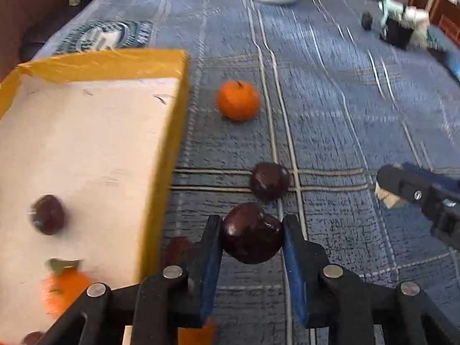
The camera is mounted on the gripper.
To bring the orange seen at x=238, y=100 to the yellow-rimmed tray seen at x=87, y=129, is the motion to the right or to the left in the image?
Left
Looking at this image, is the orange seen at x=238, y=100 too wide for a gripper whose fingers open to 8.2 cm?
No
